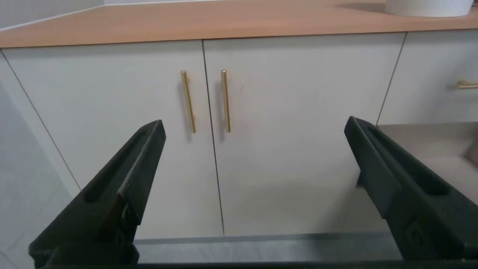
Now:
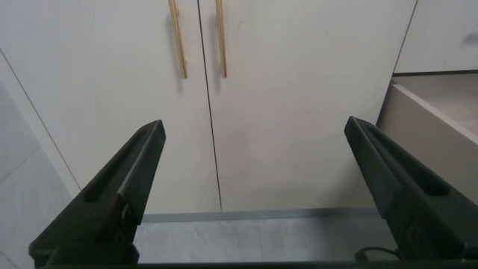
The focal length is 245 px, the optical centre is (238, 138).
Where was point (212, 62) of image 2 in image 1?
[217, 117]
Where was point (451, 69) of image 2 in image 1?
[429, 121]
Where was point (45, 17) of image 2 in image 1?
[72, 83]
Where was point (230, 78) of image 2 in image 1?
[233, 131]
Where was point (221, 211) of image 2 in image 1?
[223, 235]
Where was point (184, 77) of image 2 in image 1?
[193, 131]
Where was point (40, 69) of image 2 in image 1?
[66, 122]
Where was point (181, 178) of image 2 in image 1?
[188, 208]
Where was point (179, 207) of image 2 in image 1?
[186, 232]
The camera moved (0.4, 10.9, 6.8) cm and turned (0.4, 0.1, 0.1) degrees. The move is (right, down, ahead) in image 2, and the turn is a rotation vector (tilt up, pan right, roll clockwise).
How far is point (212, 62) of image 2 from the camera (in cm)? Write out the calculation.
Match in image 1: (217, 117)
Lens distortion: small
Without the rotation = (217, 117) rotated by (-0.4, -0.1, -0.1) degrees = (217, 119)
Parallax in y = 119 - 62 = 57 px
Pixels from centre = 119 - 138 = -19 px
Depth = (focal length * move down - pixels from centre * move ahead) / parallax = (245 * 10.9 - (-19) * 6.8) / 57 = (2670.5 - (-129.2)) / 57 = 2799.7 / 57 = 49.1 cm
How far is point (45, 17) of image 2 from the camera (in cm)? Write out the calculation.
Match in image 1: (72, 83)
Lens distortion: small
Without the rotation = (72, 83) rotated by (-0.4, -0.1, -0.1) degrees = (72, 85)
Parallax in y = 85 - 17 = 68 px
Pixels from centre = 85 - 138 = -53 px
Depth = (focal length * move down - pixels from centre * move ahead) / parallax = (245 * 10.9 - (-53) * 6.8) / 68 = (2670.5 - (-360.4)) / 68 = 3030.9 / 68 = 44.6 cm
